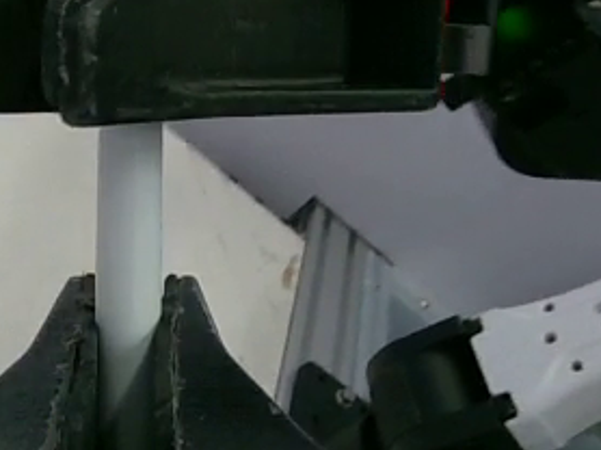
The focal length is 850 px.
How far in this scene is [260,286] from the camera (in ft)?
2.118

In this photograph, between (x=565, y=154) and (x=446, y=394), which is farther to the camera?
(x=446, y=394)

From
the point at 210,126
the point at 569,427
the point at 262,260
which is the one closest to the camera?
the point at 569,427

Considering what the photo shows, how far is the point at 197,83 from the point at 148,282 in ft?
0.094

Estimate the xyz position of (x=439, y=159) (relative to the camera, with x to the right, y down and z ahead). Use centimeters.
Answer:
(11.6, -5.7, 72.8)

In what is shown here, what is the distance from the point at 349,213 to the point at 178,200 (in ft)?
0.629

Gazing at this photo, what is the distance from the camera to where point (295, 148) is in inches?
29.09

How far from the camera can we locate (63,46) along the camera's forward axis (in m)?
0.087

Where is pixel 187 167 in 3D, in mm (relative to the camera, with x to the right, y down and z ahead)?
(-91, -46, 668)

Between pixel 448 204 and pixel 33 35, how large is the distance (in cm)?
66.4

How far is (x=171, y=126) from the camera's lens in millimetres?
706

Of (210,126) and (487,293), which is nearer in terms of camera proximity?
(210,126)

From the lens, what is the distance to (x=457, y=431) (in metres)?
0.444

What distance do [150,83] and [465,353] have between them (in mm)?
392

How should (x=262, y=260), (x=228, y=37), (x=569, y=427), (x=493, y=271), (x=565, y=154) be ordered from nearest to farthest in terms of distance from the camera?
1. (x=228, y=37)
2. (x=565, y=154)
3. (x=569, y=427)
4. (x=262, y=260)
5. (x=493, y=271)

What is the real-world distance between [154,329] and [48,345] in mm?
15

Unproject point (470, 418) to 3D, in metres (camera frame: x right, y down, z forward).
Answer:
(0.083, 0.096, 0.443)

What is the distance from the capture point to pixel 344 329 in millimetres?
681

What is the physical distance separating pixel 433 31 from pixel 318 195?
24.49 inches

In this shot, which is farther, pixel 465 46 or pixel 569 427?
pixel 569 427

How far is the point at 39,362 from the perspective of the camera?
100 mm

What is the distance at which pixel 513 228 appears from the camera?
2.482 ft

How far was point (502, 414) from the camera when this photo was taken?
0.435m
